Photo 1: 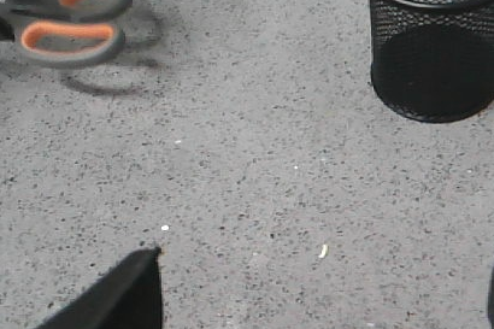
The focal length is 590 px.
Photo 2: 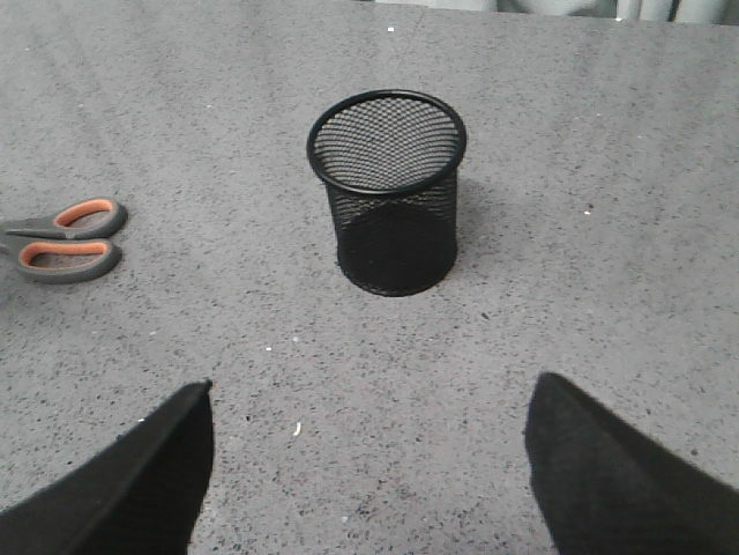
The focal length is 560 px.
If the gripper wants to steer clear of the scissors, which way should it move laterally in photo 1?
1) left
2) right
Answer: 2)
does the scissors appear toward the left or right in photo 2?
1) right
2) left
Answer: 2)
